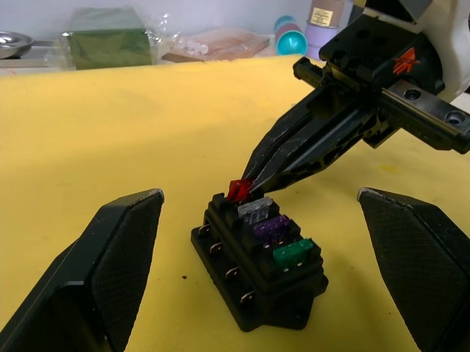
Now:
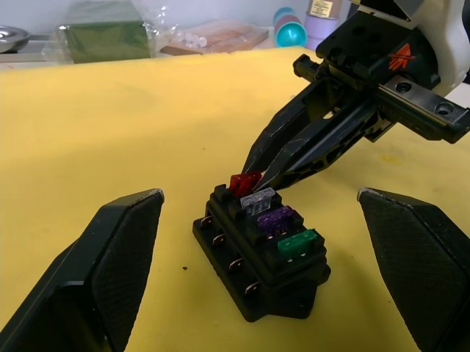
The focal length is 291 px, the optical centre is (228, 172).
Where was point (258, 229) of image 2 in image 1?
[254, 237]
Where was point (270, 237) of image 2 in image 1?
[267, 246]
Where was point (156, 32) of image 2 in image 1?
[158, 39]
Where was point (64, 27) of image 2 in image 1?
[67, 34]
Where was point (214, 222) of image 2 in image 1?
[212, 231]
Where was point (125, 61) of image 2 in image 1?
[126, 67]
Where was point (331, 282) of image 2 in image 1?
[329, 293]
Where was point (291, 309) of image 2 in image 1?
[287, 318]
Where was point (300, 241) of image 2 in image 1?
[296, 250]
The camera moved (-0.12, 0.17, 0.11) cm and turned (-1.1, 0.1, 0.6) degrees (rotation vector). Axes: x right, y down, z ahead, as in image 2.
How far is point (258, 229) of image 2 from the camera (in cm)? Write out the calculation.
Match in image 1: (254, 237)
Lens distortion: small
Corrected for the turn = (254, 237) rotated by (1.1, -0.1, -0.6) degrees = (254, 231)
Disparity in x = 254 - 258 = -4 px, too small to triangulate
Depth ~ 14.0 cm
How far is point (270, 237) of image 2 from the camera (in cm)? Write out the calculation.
Match in image 1: (267, 246)
Lens distortion: small
Corrected for the turn = (267, 246) rotated by (1.1, -0.1, -0.6) degrees = (267, 240)
Disparity in x = 267 - 270 = -3 px, too small to triangulate
Depth ~ 13.9 cm
